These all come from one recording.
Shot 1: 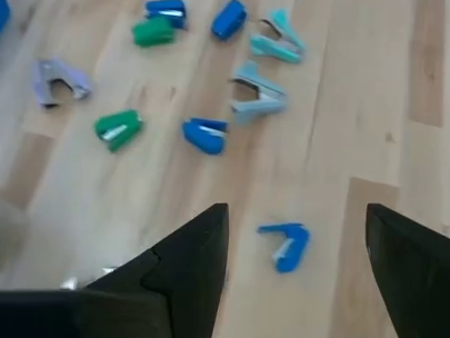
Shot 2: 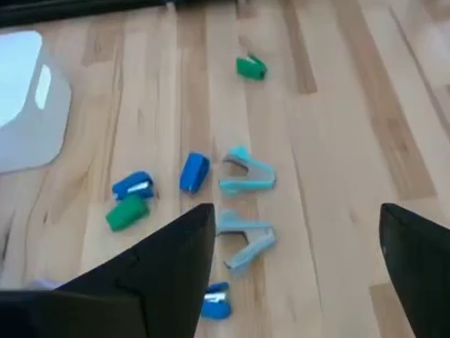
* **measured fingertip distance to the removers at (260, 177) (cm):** 26.0
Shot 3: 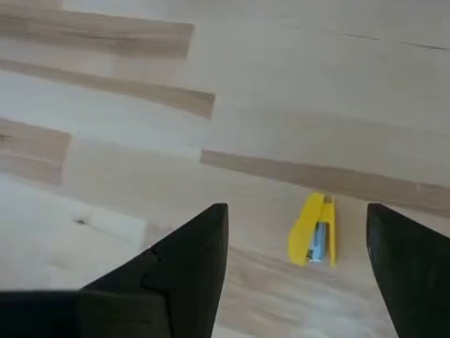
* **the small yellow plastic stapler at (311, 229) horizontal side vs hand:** right
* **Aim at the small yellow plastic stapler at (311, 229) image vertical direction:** down
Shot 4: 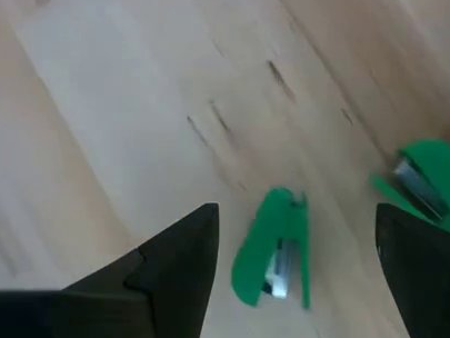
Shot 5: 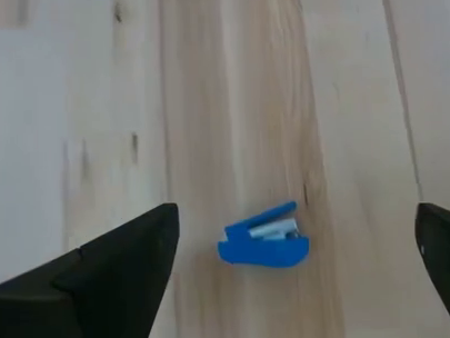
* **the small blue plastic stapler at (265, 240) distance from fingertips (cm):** 5.1
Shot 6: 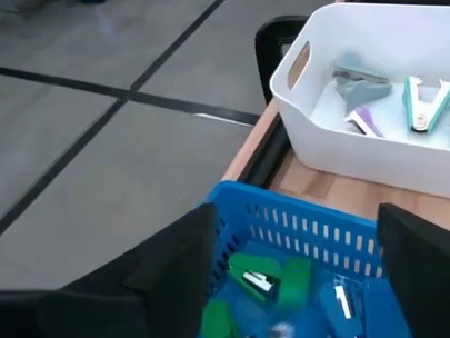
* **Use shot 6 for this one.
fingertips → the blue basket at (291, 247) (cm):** 14.7
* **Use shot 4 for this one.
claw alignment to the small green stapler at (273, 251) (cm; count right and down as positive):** -0.8, 1.5
